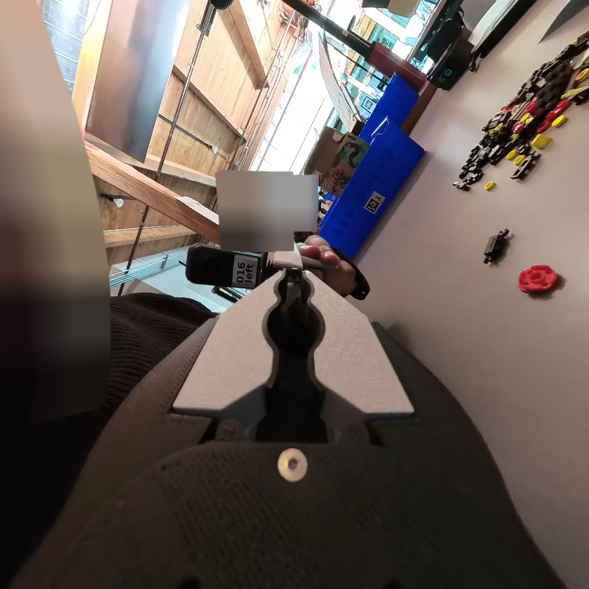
- Please tell me whether the surface at <399, 332> or the surface at <577, 375> is farther from the camera.
- The surface at <399, 332>.
- Length of the straight line joining the surface at <577, 375> and the surface at <80, 512>?
- 0.176 m.
- camera-to-surface at <564, 324> minus camera-to-surface at <80, 512>?
- 0.076 m.
- Can you see whether the surface at <106, 158> or the surface at <564, 259> is farther from the camera?
- The surface at <106, 158>.
- Could you estimate how far the surface at <217, 261> is from the camera?
- 0.280 m.
